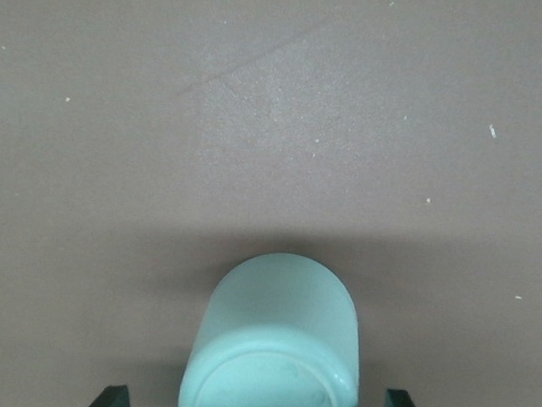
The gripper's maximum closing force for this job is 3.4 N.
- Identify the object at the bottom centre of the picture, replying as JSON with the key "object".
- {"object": "pale teal rounded cup-like object"}
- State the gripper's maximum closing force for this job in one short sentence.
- The maximum closing force is 3.4 N.
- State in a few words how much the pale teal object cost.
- Can't tell from the photo.
- The sage green cup @ x=271, y=368: lateral and vertical shift needed to align the TCP?
- Right: 0.5 cm, up: 2.6 cm
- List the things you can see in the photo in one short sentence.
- A pale teal cup-like object, a plain grey-brown surface with small white specks, and the dark tips of a gripper are visible.
